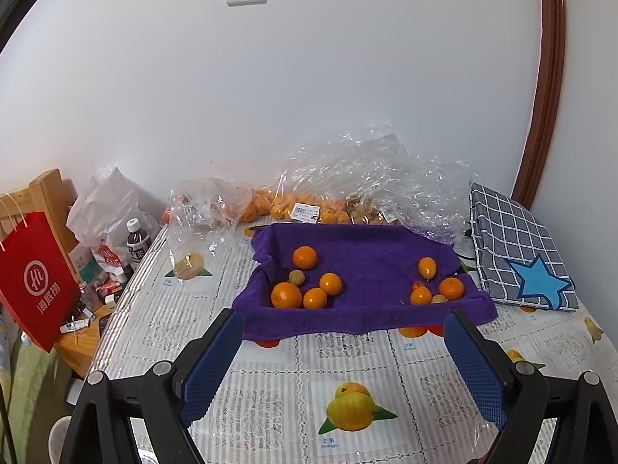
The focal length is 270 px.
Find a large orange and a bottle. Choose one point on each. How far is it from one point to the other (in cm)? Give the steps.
Large orange: pixel (285, 296), depth ≈ 34.6 cm
Bottle: pixel (137, 240), depth ≈ 45.0 cm
Gap across the image ≈ 36.9 cm
Depth gap = 45.0 − 34.6 = 10.4 cm
Straight-line distance = √(gap across the image² + depth gap²) = √(36.9² + 10.4²) = 38.3 cm
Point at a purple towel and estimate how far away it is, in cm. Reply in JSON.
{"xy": [375, 261], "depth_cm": 47.7}
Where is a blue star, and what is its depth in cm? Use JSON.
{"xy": [538, 282], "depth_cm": 42.3}
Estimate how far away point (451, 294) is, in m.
0.390
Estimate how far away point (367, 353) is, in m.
0.325
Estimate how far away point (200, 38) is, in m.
0.410
